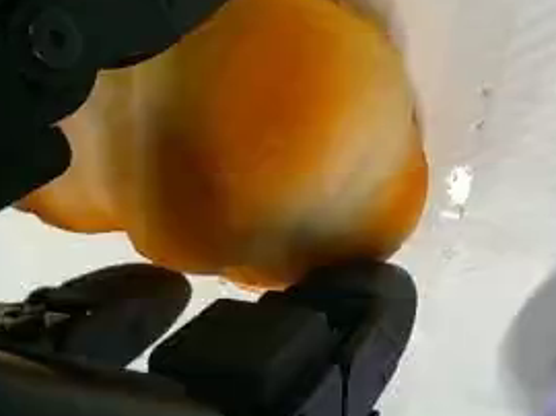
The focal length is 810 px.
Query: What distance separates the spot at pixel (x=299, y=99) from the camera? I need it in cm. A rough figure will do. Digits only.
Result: 14
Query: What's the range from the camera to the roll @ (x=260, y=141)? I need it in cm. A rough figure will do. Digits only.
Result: 14
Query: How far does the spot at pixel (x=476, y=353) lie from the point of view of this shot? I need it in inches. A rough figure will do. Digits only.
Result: 10
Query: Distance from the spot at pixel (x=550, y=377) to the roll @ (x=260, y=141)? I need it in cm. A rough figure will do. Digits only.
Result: 16
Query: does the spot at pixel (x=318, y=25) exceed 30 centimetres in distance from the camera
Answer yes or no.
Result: No
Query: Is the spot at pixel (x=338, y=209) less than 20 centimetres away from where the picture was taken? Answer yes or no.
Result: Yes
